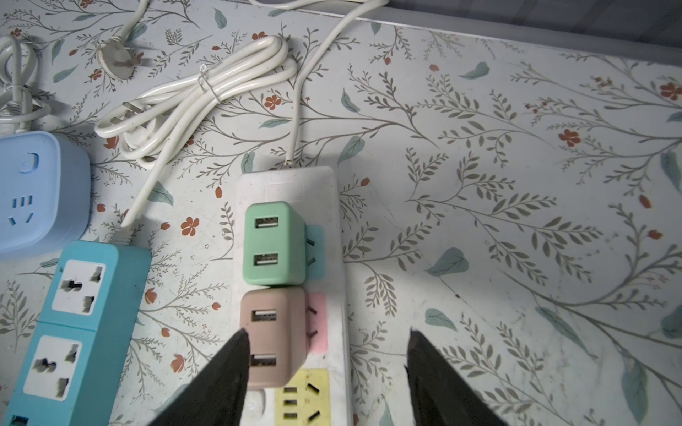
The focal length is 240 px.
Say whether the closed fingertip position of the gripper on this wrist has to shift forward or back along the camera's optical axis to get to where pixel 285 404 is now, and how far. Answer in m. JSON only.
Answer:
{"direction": "forward", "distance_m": 0.051}

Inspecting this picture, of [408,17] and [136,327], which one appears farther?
[408,17]

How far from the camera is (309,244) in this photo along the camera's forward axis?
16.7 cm

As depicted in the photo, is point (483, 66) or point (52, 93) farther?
point (52, 93)

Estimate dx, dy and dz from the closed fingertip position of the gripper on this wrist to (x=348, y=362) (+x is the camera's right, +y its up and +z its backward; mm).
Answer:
(14, -42, -58)

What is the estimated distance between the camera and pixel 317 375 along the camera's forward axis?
0.147 meters

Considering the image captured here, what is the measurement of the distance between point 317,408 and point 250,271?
0.092 m

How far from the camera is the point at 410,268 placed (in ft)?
0.607

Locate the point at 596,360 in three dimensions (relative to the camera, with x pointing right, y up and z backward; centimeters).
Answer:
(17.9, -9.6, -16.0)

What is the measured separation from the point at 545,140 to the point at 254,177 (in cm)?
24.0

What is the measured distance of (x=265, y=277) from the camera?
0.118 metres

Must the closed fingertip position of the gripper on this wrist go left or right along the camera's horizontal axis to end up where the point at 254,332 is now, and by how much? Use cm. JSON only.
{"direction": "left", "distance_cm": 3.4}

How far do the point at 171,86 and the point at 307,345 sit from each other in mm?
233

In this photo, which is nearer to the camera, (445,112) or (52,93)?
(445,112)

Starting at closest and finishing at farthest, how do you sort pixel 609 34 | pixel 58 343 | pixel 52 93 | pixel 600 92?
pixel 58 343, pixel 600 92, pixel 609 34, pixel 52 93

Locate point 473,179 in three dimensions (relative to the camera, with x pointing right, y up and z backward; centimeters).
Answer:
(11.9, 2.2, -19.7)

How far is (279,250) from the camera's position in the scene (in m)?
0.121

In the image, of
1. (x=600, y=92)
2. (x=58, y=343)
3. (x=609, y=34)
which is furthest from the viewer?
(x=609, y=34)

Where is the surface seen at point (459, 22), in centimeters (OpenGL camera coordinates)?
(13.7, 18.0, -24.9)

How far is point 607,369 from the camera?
15.8cm

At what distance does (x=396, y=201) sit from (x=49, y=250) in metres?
0.300

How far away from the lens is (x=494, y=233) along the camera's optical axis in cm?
18.5

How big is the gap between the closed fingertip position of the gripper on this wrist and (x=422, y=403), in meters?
0.037

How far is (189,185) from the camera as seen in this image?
0.725ft

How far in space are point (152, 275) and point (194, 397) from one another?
18.1 cm

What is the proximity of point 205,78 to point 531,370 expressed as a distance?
328 mm

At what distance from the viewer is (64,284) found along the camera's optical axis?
0.178 metres
